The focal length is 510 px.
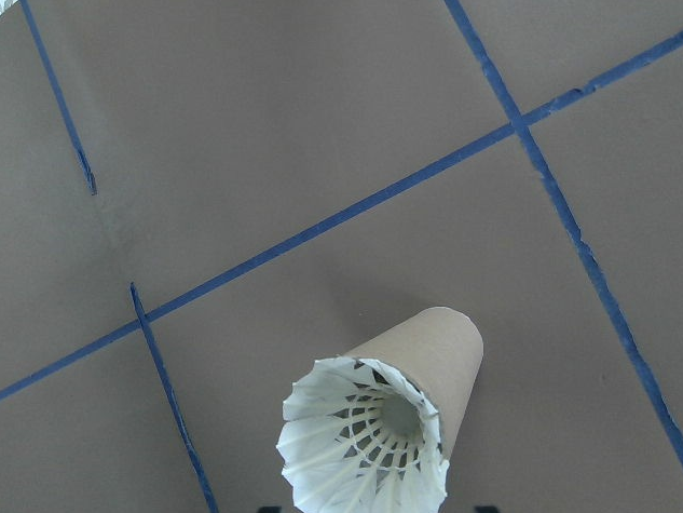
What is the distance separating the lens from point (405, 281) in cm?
41.3

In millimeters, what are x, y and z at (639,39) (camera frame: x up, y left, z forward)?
(156, -214, 366)

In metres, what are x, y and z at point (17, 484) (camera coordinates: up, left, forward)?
(-0.242, 0.344, 0.533)

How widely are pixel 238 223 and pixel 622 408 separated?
34.1cm

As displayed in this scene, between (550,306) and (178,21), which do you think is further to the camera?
(178,21)

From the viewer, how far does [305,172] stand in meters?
0.443

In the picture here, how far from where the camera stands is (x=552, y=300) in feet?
1.242

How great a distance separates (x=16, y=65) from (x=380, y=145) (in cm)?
41.9

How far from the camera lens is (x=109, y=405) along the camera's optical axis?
0.500 metres

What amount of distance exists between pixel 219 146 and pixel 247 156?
3.1 cm

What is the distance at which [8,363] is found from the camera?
1.781 feet

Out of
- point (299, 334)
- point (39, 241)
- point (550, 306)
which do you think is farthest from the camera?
point (39, 241)

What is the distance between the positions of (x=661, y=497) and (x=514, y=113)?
295 mm

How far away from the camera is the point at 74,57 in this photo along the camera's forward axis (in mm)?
528

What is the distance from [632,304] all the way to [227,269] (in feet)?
1.084

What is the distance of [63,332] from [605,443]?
1.662 feet

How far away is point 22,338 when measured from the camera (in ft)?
1.765

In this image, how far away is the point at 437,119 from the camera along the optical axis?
1.344 feet

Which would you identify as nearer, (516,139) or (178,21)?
(516,139)

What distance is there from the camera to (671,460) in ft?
1.148

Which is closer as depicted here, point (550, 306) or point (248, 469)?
point (550, 306)

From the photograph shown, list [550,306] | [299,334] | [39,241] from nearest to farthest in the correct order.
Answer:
[550,306] < [299,334] < [39,241]

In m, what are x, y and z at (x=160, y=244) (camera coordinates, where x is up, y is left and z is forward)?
(0.011, 0.174, 0.489)
